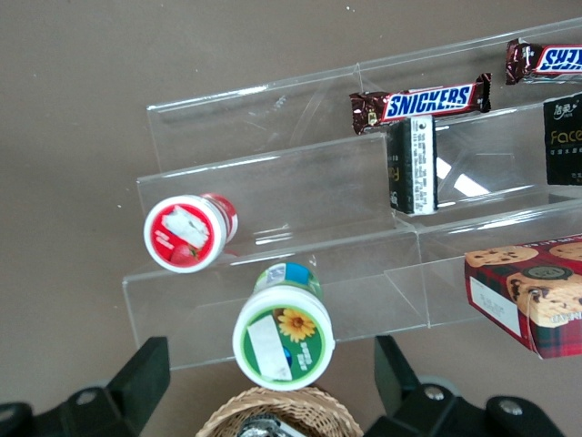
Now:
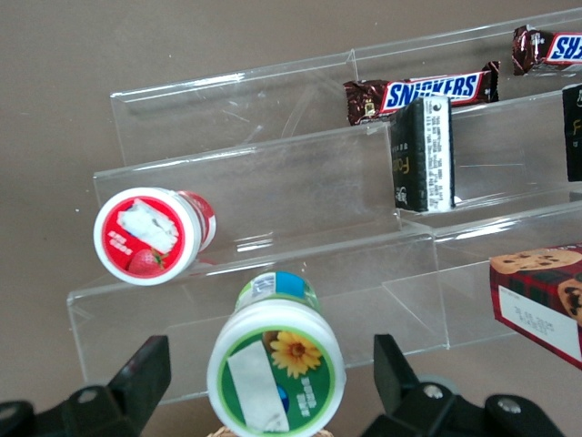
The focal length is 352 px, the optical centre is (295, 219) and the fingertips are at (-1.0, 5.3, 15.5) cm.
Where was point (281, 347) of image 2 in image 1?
[286, 319]
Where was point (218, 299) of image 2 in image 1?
[240, 283]
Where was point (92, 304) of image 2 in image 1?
[142, 287]
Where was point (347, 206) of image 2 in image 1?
[349, 205]
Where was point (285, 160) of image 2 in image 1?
[295, 167]
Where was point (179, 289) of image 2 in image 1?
[210, 276]
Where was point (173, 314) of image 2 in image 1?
[205, 294]
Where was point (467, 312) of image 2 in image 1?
[448, 298]
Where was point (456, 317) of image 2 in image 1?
[437, 301]
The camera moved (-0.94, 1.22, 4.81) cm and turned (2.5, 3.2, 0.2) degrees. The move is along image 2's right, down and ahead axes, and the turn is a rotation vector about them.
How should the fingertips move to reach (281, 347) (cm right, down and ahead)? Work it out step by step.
Same point in image 1: (286, 319)
Lens distortion: small
Without the rotation = (286, 319) rotated by (-2.5, -3.2, -0.2) degrees = (266, 336)
Shift in x = 266 - 281 = -15 px
Pixels from centre = 266 - 295 = -29 px
Depth = (focal length * move right - pixels from centre * move ahead) / shift = (352 * (-0.94) - (-29) * 4.81) / (-15) = (-330.88 - (-139.49)) / (-15) = -191.39 / (-15) = 12.8 cm
Right of the camera = (x - centre x) * depth / focal length = (281 - 295) * 12.8 / 352 = -0.5 cm
Down from the camera = (y - centre y) * depth / focal length = (347 - 219) * 12.8 / 352 = 4.7 cm
From the fingertips = (right, down, depth) - fingertips = (-0.5, 4.7, 12.8) - (-1.0, 5.3, 15.5) = (0.5, -0.6, -2.7) cm
If I closed now, would that point be between the fingertips? maybe
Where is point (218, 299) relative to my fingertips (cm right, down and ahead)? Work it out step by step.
Same point in image 1: (240, 283)
Lens distortion: small
Without the rotation = (240, 283) rotated by (-2.5, -3.2, -0.2) degrees = (219, 300)
Shift in x = 219 - 218 = 1 px, too small to triangulate
Depth by eye: about 21.6 cm
Right of the camera = (x - centre x) * depth / focal length = (218 - 295) * 21.6 / 352 = -4.7 cm
Down from the camera = (y - centre y) * depth / focal length = (299 - 219) * 21.6 / 352 = 4.9 cm
From the fingertips = (right, down, depth) - fingertips = (-4.7, 4.9, 21.6) - (-1.0, 5.3, 15.5) = (-3.7, -0.4, 6.1) cm
If I closed now, would that point be between the fingertips? no
